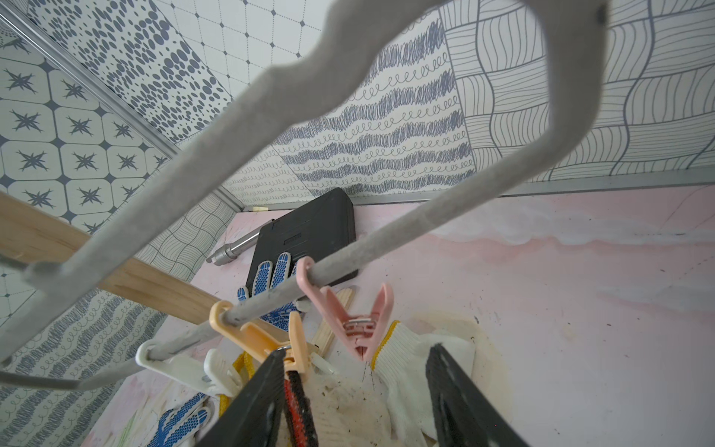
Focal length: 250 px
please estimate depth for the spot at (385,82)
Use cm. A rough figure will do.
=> 36
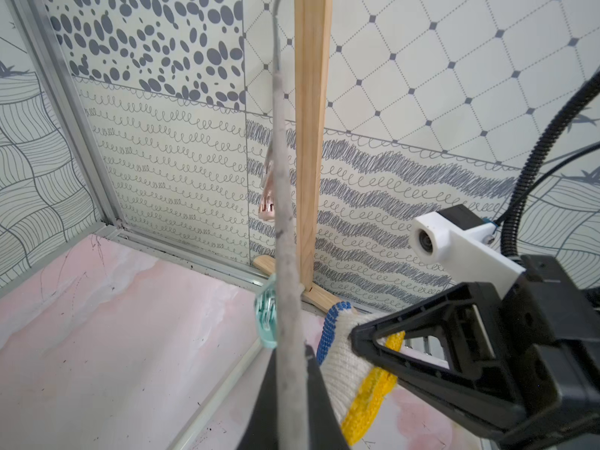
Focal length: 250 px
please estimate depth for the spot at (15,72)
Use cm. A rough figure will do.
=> 36
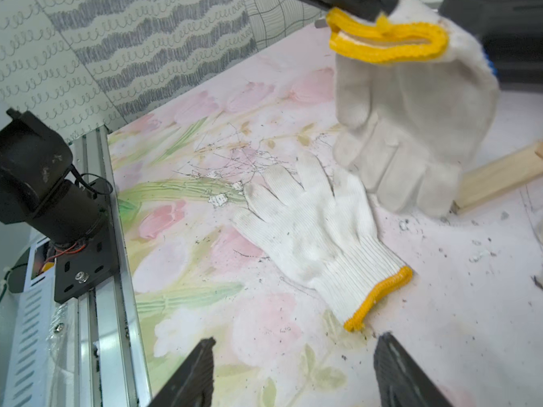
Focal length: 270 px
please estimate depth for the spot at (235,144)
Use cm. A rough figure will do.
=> 43
